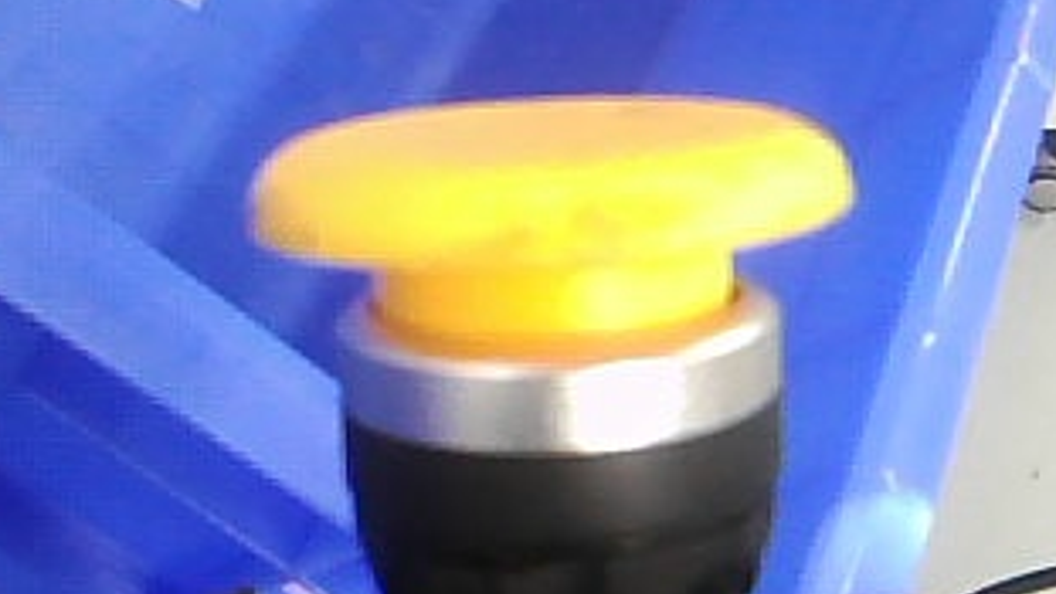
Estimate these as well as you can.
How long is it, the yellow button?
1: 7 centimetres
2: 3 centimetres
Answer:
2
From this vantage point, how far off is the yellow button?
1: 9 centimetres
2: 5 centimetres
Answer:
1
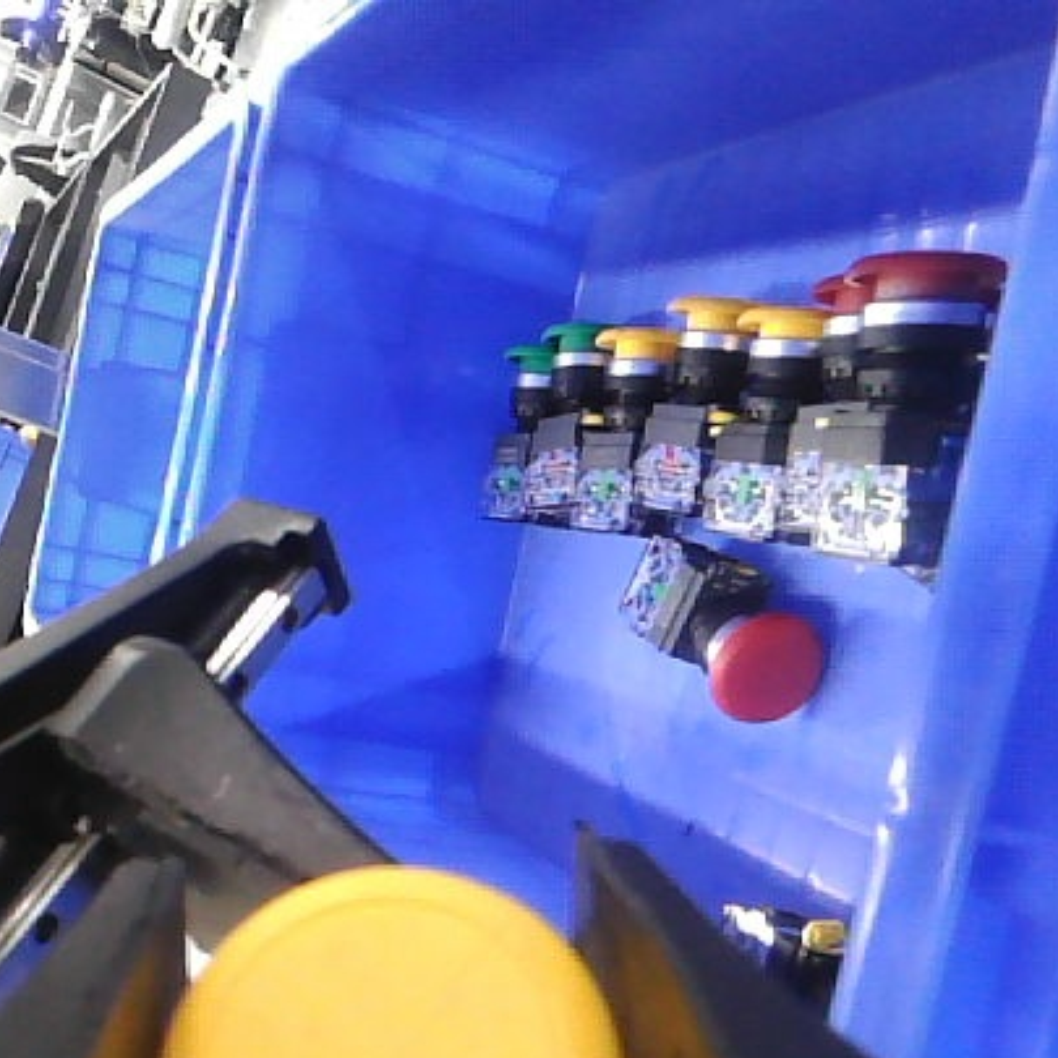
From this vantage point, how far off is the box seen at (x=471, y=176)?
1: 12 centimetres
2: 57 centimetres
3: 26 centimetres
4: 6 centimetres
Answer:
2
